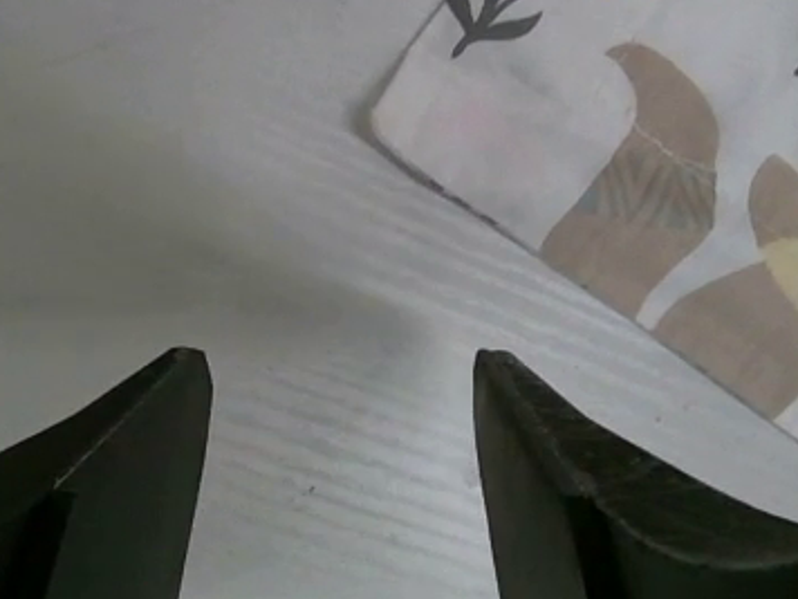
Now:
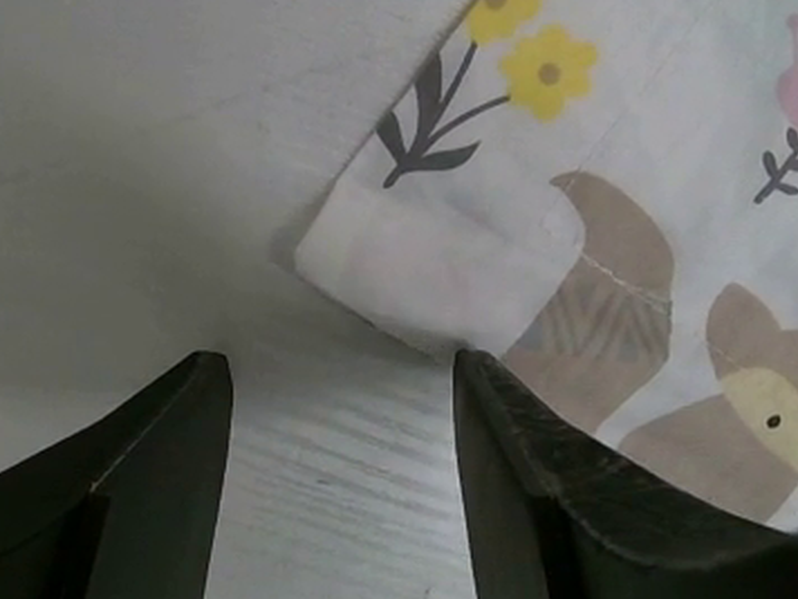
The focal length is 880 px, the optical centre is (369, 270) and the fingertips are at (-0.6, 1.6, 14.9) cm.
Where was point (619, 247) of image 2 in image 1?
[669, 119]
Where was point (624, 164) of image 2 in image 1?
[674, 37]
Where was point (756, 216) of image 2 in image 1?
[796, 89]
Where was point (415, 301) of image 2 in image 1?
[480, 167]
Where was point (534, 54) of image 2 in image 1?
out of view
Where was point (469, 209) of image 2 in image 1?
[531, 79]
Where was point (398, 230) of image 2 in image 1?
[464, 99]
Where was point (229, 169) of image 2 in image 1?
[308, 39]
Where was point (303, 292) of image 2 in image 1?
[375, 159]
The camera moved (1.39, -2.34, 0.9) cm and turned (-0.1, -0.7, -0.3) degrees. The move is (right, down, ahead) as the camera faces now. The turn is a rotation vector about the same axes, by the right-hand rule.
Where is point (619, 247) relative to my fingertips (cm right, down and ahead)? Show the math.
In image 1: (669, 119)
Lens distortion: small
Without the rotation = (669, 119) rotated by (0.1, 0.7, 0.3) degrees = (682, 118)
Disparity in y = 118 - 247 = -129 px
Pixels from centre = 118 - 270 = -152 px
Depth = (focal length * move down - pixels from centre * move ahead) / disparity = (880 * (-2.34) - (-152) * 0.9) / (-129) = (-2059.2 - (-136.8)) / (-129) = -1922.4 / (-129) = 14.9 cm
Right of the camera = (x - centre x) * depth / focal length = (619 - 369) * 14.9 / 880 = 4.2 cm
Down from the camera = (y - centre y) * depth / focal length = (247 - 270) * 14.9 / 880 = -0.4 cm
From the fingertips = (right, down, depth) - fingertips = (4.2, -0.4, 14.9) - (-0.6, 1.6, 14.9) = (4.8, -2.0, 0.0) cm
Between the fingers? no
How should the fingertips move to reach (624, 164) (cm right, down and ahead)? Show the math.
In image 1: (674, 37)
Lens distortion: small
Without the rotation = (674, 37) rotated by (0.1, 0.7, 0.3) degrees = (687, 36)
Disparity in y = 36 - 164 = -128 px
Pixels from centre = 36 - 270 = -234 px
Depth = (focal length * move down - pixels from centre * move ahead) / disparity = (880 * (-2.34) - (-234) * 0.9) / (-128) = (-2059.2 - (-210.6)) / (-128) = -1848.6 / (-128) = 14.4 cm
Right of the camera = (x - centre x) * depth / focal length = (624 - 369) * 14.4 / 880 = 4.2 cm
Down from the camera = (y - centre y) * depth / focal length = (164 - 270) * 14.4 / 880 = -1.7 cm
From the fingertips = (right, down, depth) - fingertips = (4.2, -1.7, 14.4) - (-0.6, 1.6, 14.9) = (4.8, -3.3, -0.5) cm
Between the fingers? no
